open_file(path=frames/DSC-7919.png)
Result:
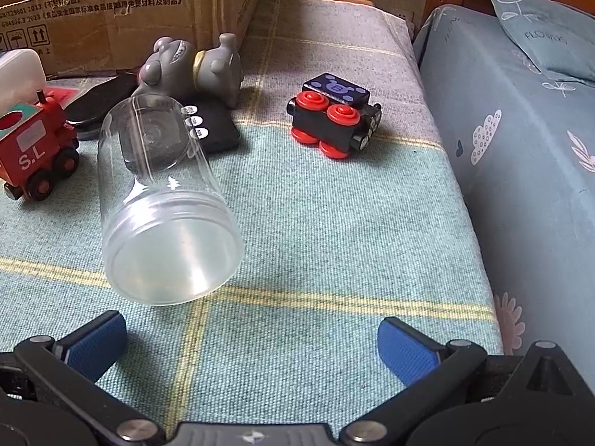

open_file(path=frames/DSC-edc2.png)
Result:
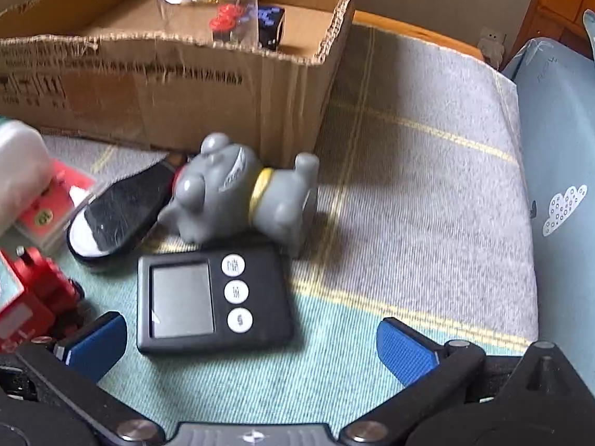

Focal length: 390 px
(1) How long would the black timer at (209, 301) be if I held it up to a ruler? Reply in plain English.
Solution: That's around 7 cm.
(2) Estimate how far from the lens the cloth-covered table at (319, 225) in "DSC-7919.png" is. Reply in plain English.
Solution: Roughly 19 cm.
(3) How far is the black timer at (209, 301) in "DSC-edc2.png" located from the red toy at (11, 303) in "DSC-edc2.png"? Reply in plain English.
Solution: About 9 cm, straight-line.
